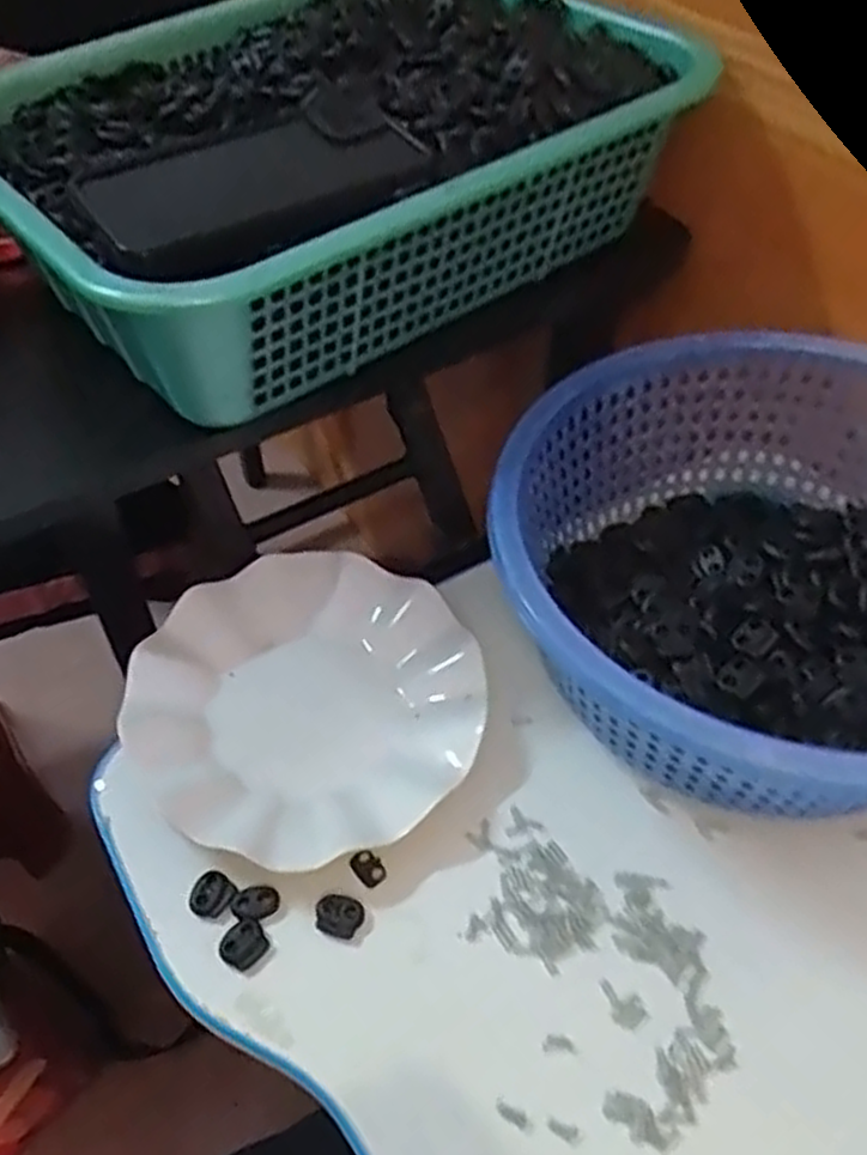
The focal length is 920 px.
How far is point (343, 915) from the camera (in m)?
0.41
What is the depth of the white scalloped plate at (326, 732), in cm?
47.6
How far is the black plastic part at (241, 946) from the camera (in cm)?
40.9
